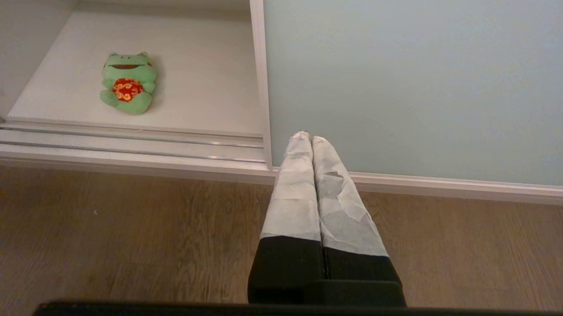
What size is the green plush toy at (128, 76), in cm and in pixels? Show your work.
Physical span ~ 15.3 cm
Endpoints: (125, 112), (131, 54)
Span in pixels = sqrt((131 - 125)**2 + (112 - 54)**2) = 58 px
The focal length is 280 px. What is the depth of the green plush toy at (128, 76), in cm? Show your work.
Distance from the camera = focal length * physical span / span in pixels = 280 * 15.3 / 58 = 73.9 cm
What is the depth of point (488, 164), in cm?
60.9
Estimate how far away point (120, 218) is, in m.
0.69
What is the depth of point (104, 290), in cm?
62.0
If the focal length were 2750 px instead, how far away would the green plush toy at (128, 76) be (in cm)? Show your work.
Distance from the camera = focal length * physical span / span in pixels = 2750 * 15.3 / 58 = 725.4 cm
